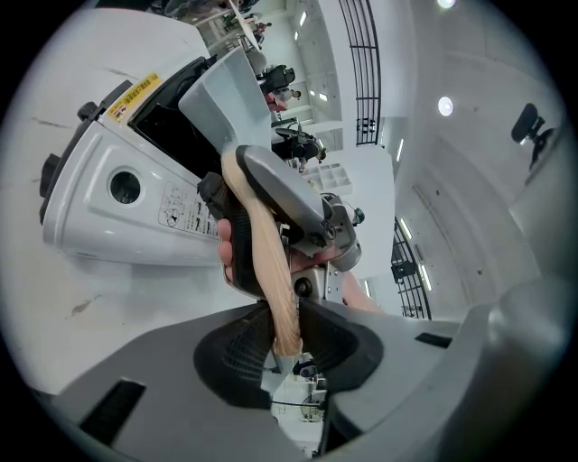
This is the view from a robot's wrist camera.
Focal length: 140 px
Query: Please report the distance between the lens and the handle at x=263, y=243. Use meters.
Result: roughly 0.097 m
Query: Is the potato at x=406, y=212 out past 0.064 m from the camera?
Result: This image doesn't seem to have a potato in it.
